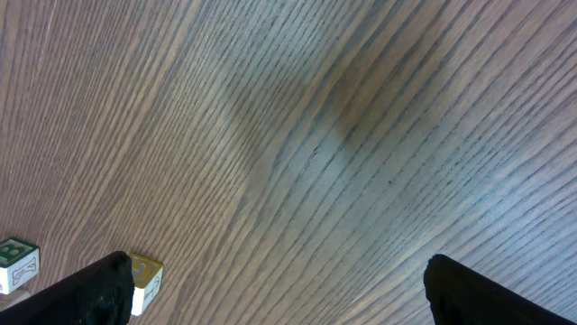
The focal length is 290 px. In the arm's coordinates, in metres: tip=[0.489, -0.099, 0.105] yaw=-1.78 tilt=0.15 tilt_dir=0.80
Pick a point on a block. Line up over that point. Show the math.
Block: at (19, 252)
Spot straight below the gripper: (308, 158)
Error right in the picture ≈ -0.254 m
Error up in the picture ≈ -0.100 m
Picture right, in the arm's axes = (cos(yaw), sin(yaw)) = (cos(-1.78), sin(-1.78)) = (-0.208, -0.978)
Picture up, in the arm's axes = (-sin(yaw), cos(yaw)) = (0.978, -0.208)
Move = error right · picture right + error up · picture up = -0.254 · (-0.208, -0.978) + (-0.100) · (0.978, -0.208) = (-0.045, 0.269) m
New position = tip + move = (0.489, -0.099) + (-0.045, 0.269) = (0.444, 0.170) m
Length of the move = √((-0.045)² + 0.269²) = 0.273 m
Lined up already (within 0.02 m)? 0.273 ≥ 0.02, so no
